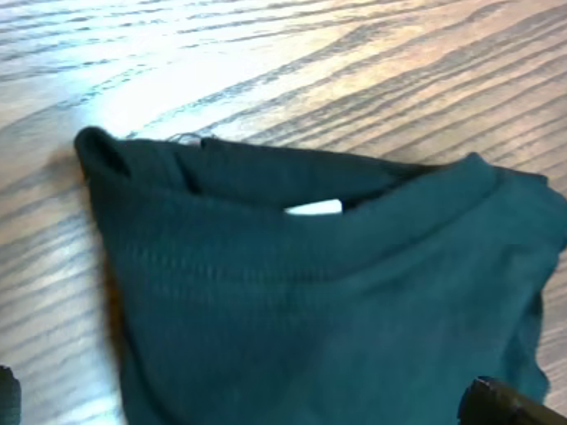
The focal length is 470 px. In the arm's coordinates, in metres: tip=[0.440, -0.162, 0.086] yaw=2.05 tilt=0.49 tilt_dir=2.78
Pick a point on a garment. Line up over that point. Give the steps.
Garment: pixel (319, 325)
Spot straight below the gripper: (152, 285)
Gap right in the picture ≈ 0.073 m
Gap up in the picture ≈ -0.024 m
Picture right, in the arm's axes = (cos(yaw), sin(yaw)) = (cos(2.05), sin(2.05)) = (-0.461, 0.887)
Picture up, in the arm's axes = (-sin(yaw), cos(yaw)) = (-0.887, -0.461)
Move = gap right × picture right + gap up × picture up = 0.073 × (-0.461, 0.887) + (-0.024) × (-0.887, -0.461) = (-0.012, 0.076) m
Goal = tip + move = (0.440, -0.162) + (-0.012, 0.076) = (0.428, -0.086) m
Length of the move = √((-0.012)² + 0.076²) = 0.077 m
Lined up before the move (within 0.02 m)? 0.077 ≥ 0.02, so no
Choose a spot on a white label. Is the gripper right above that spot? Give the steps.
White label: pixel (332, 206)
Spot straight below the gripper: (152, 285)
Gap right in the picture ≈ 0.077 m
Gap up in the picture ≈ 0.030 m
Picture right, in the arm's axes = (cos(yaw), sin(yaw)) = (cos(2.05), sin(2.05)) = (-0.461, 0.887)
Picture up, in the arm's axes = (-sin(yaw), cos(yaw)) = (-0.887, -0.461)
Move = gap right × picture right + gap up × picture up = 0.077 × (-0.461, 0.887) + 0.030 × (-0.887, -0.461) = (-0.062, 0.054) m
Goal = tip + move = (0.440, -0.162) + (-0.062, 0.054) = (0.378, -0.108) m
Length of the move = √((-0.062)² + 0.054²) = 0.082 m
Lined up (within 0.02 m)? 0.082 ≥ 0.02, so no
